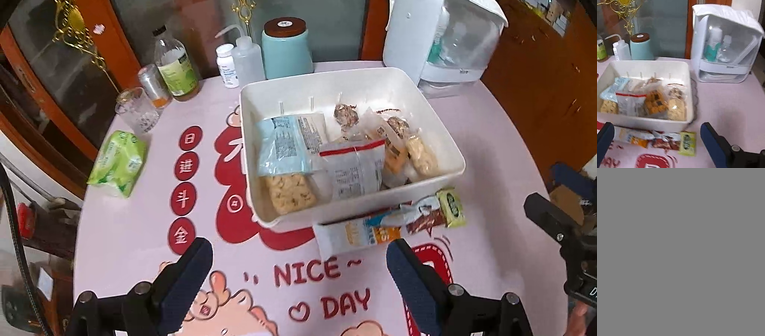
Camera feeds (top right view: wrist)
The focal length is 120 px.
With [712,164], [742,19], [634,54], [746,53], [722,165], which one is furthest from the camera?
[634,54]

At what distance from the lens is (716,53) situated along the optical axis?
43.4cm

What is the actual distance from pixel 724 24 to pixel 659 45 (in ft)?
1.23

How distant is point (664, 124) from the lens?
283 mm

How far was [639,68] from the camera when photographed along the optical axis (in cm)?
45.2

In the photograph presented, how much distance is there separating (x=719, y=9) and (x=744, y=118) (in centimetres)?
38.8

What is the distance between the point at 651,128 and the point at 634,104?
83 mm

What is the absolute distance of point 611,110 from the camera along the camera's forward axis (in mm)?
333

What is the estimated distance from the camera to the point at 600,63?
549 mm

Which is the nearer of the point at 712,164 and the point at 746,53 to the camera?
the point at 712,164

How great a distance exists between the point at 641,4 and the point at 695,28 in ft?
0.94

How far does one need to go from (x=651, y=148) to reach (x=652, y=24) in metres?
0.54

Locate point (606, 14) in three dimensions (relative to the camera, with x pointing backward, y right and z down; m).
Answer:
(-0.458, -0.365, -0.382)

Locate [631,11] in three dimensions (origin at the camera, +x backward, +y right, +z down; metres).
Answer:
(-0.465, -0.222, -0.359)

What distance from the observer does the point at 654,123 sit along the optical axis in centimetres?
28.0

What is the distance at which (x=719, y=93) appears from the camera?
0.47m

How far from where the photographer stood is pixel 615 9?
0.45 meters

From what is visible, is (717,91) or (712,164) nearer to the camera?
(712,164)

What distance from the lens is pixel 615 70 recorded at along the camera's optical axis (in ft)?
1.46

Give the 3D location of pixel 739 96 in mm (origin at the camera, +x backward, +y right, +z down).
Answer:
(-470, 257, 49)

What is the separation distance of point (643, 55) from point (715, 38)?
0.32 m

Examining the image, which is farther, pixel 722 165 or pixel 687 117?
pixel 687 117

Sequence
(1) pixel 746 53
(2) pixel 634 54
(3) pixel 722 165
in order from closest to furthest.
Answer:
(3) pixel 722 165 → (1) pixel 746 53 → (2) pixel 634 54
